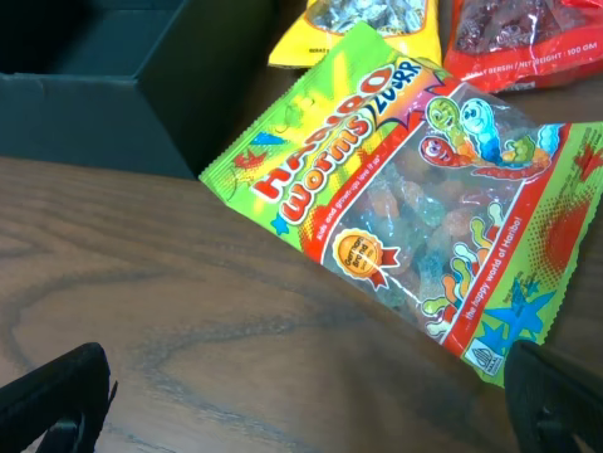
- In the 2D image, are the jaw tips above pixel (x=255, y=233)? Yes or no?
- No.
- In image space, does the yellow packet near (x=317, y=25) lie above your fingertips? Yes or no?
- Yes.
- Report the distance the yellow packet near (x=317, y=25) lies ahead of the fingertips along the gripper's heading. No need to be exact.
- 0.23 m.
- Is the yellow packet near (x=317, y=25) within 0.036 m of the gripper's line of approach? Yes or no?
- No.
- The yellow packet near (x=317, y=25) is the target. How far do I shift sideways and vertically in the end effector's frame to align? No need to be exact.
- 0.01 m right, then 0.08 m up.
